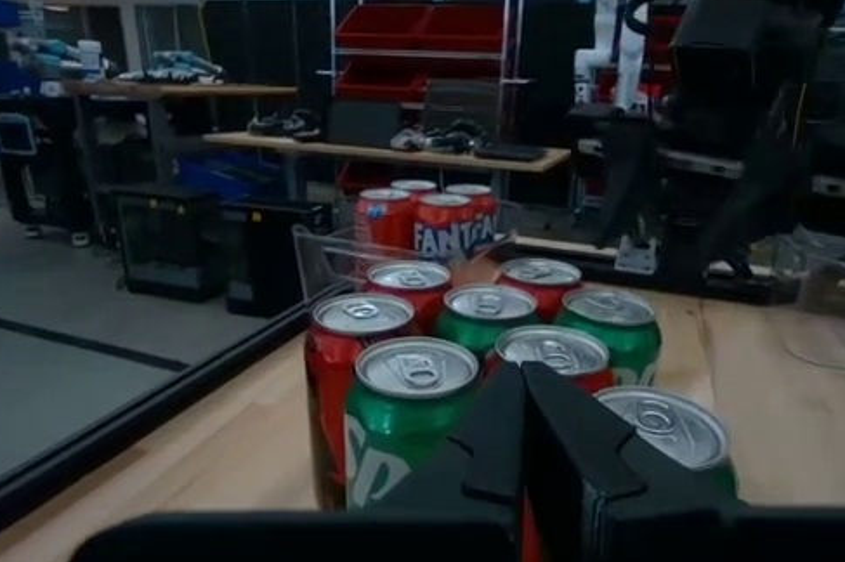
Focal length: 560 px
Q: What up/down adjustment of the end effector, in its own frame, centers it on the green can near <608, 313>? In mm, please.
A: It's 66mm down.
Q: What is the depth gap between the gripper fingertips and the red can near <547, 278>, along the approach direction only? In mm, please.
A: The red can near <547, 278> is 258mm ahead.
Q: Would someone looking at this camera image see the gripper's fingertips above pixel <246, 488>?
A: Yes.
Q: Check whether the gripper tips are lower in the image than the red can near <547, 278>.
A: Yes.
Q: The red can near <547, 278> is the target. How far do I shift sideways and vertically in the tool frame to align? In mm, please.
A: Move 44mm to the right and 65mm down.
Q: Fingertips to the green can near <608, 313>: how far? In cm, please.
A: Something like 22.2cm.
